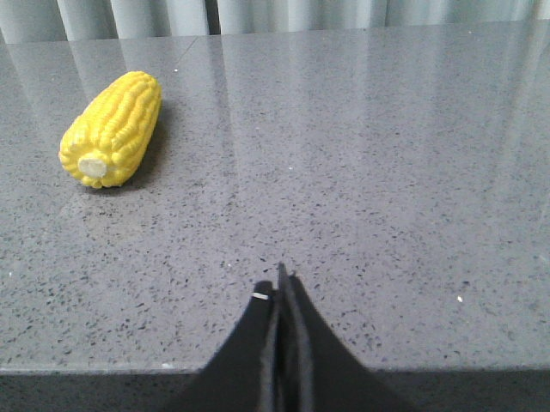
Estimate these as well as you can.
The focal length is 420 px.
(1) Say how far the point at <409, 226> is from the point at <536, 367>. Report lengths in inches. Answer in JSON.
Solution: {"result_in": 3.7}
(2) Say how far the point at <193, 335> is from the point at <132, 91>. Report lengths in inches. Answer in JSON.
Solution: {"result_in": 8.6}
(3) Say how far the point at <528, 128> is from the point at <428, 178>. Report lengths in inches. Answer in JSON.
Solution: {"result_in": 4.9}
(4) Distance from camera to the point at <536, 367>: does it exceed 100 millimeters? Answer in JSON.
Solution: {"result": true}
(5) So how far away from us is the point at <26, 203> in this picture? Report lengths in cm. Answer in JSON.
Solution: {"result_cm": 28.2}
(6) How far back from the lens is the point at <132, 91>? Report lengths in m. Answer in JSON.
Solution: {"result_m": 0.331}
